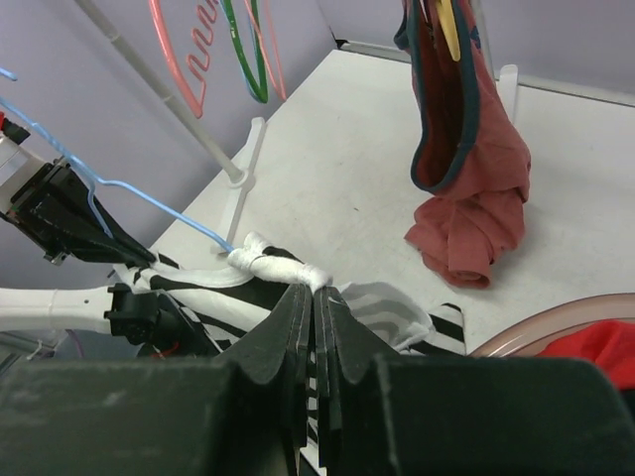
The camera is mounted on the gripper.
Pixel (279, 141) sits 0.90 m from the camera.
When pixel (526, 257) and pixel (446, 78) are compared by distance to the camera, the closer is pixel (446, 78).
The depth of pixel (187, 343) is 0.71 m.
The depth of pixel (162, 104) is 0.81 m.
Pixel (157, 326) lies at a distance from pixel (279, 141) of about 0.48 m.
Between pixel (304, 44) and pixel (157, 326), the greater distance from the camera belongs to pixel (304, 44).
